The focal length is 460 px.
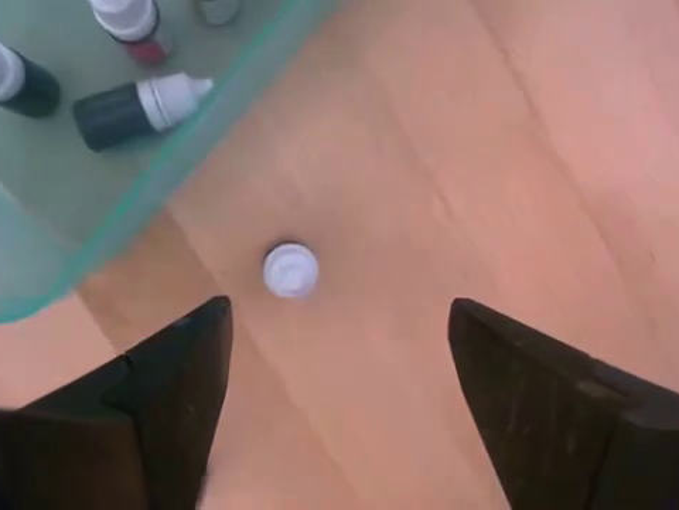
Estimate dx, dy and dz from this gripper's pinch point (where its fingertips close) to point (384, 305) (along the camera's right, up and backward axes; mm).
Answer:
(18, -2, -80)

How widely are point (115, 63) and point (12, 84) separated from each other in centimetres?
4.0

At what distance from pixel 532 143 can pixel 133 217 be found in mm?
161

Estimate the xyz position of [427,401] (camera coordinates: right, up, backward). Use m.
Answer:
(0.037, -0.062, -0.196)

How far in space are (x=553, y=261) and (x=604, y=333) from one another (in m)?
0.040

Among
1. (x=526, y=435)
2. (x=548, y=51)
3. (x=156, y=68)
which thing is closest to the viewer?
(x=526, y=435)

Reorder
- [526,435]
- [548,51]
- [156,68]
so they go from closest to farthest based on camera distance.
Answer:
[526,435], [156,68], [548,51]

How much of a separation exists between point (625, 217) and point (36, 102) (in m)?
0.234

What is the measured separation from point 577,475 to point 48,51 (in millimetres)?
199

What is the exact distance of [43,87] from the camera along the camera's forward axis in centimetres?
14.8

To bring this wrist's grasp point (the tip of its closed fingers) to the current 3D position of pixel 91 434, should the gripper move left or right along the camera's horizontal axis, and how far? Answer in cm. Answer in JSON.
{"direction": "left", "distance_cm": 2.8}

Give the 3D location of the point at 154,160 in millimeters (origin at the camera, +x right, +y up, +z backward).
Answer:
(-70, 36, -167)

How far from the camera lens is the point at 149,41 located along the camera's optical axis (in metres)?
0.145

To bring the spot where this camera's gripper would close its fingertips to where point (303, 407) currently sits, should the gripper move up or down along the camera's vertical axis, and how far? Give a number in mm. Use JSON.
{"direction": "down", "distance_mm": 45}

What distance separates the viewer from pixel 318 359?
0.187 meters

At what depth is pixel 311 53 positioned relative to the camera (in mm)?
174

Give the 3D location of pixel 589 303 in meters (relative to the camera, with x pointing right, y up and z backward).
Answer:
(0.105, -0.021, -0.203)

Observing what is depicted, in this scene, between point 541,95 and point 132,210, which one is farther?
point 541,95

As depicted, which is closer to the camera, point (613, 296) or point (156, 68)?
point (156, 68)

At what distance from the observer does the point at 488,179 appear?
0.191 metres

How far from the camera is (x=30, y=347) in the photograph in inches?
6.65

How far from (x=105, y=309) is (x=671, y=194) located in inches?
9.34

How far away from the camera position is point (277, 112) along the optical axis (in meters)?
0.175

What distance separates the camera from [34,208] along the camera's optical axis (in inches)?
6.43

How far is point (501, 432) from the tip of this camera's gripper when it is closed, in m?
0.040

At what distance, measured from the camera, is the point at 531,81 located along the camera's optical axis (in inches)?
7.44

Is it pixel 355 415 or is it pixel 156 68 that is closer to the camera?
pixel 156 68
